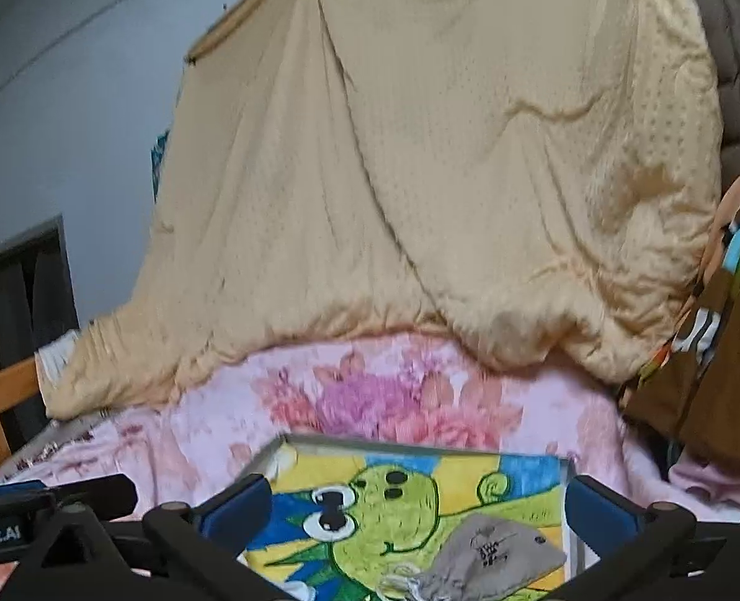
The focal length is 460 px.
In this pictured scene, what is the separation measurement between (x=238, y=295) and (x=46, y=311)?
1.285m

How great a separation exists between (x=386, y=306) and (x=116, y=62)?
1.316m

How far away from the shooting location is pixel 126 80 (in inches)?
47.29

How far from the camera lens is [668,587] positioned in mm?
46

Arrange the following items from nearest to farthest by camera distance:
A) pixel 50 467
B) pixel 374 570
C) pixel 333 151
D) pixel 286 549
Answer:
pixel 374 570, pixel 286 549, pixel 50 467, pixel 333 151

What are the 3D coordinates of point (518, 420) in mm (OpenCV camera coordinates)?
(172, 138, 502)

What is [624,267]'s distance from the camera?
50.1cm

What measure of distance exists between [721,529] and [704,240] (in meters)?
0.504

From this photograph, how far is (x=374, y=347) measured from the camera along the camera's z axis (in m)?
0.629

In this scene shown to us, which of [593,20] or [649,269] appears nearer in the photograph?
[649,269]

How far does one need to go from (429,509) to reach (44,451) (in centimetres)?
56.3

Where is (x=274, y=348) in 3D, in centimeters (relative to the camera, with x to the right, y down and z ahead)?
(-14.4, 6.9, 68.2)

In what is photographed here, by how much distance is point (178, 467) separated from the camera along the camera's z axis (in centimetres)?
52.5

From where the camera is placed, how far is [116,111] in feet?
4.030

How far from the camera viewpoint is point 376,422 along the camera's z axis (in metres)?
0.542

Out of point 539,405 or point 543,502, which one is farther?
point 539,405

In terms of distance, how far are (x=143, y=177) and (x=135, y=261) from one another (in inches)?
10.06

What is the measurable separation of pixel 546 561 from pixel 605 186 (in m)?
0.505

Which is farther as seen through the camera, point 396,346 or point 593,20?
point 593,20

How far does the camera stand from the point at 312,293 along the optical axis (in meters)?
0.681

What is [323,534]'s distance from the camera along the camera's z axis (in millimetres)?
413

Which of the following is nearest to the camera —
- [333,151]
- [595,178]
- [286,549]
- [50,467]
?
[286,549]

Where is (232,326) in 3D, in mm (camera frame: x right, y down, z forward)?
(-221, 37, 717)
